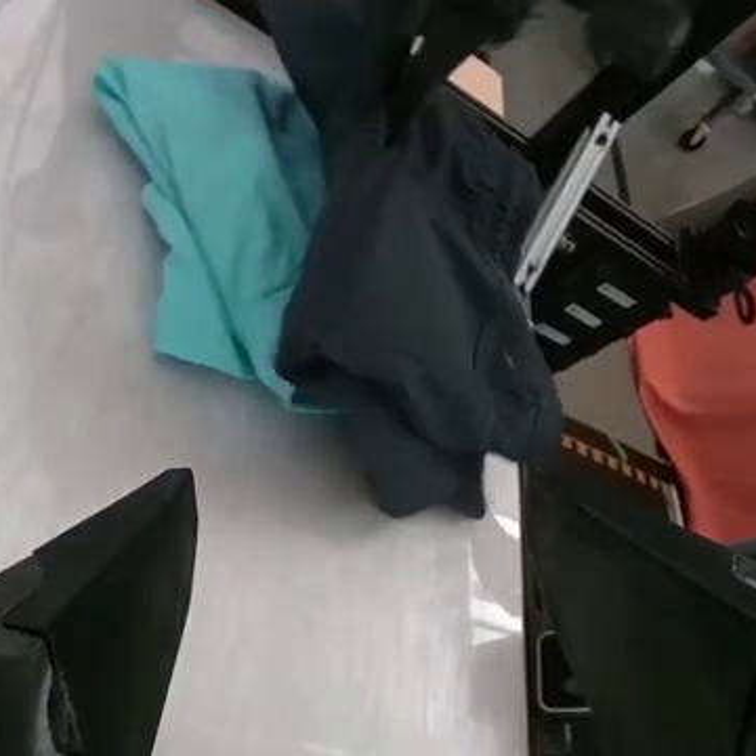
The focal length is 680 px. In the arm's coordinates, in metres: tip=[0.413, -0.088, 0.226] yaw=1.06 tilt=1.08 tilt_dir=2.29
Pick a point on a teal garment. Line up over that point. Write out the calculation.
Teal garment: pixel (215, 127)
Going straight down, the gripper lands at: (15, 721)
Gap right in the image ≈ 0.021 m
Gap up in the image ≈ 0.314 m
Image right, in the arm's axes = (cos(yaw), sin(yaw)) = (cos(1.06), sin(1.06)) = (0.489, 0.872)
Image up, in the arm's axes = (-sin(yaw), cos(yaw)) = (-0.872, 0.489)
Move = gap right × image right + gap up × image up = 0.021 × (0.489, 0.872) + 0.314 × (-0.872, 0.489) = (-0.264, 0.172) m
Goal = tip + move = (0.413, -0.088) + (-0.264, 0.172) = (0.149, 0.084) m
Distance to move = √((-0.264)² + 0.172²) = 0.315 m
Lined up already (within 0.02 m)? 0.315 ≥ 0.02, so no
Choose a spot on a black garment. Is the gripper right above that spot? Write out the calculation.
Black garment: pixel (406, 347)
Going straight down, the gripper lands at: (15, 721)
Gap right in the image ≈ 0.125 m
Gap up in the image ≈ 0.168 m
Image right, in the arm's axes = (cos(yaw), sin(yaw)) = (cos(1.06), sin(1.06)) = (0.489, 0.872)
Image up, in the arm's axes = (-sin(yaw), cos(yaw)) = (-0.872, 0.489)
Move = gap right × image right + gap up × image up = 0.125 × (0.489, 0.872) + 0.168 × (-0.872, 0.489) = (-0.085, 0.191) m
Goal = tip + move = (0.413, -0.088) + (-0.085, 0.191) = (0.328, 0.103) m
Distance to move = √((-0.085)² + 0.191²) = 0.209 m
Lined up (within 0.02 m)? 0.209 ≥ 0.02, so no
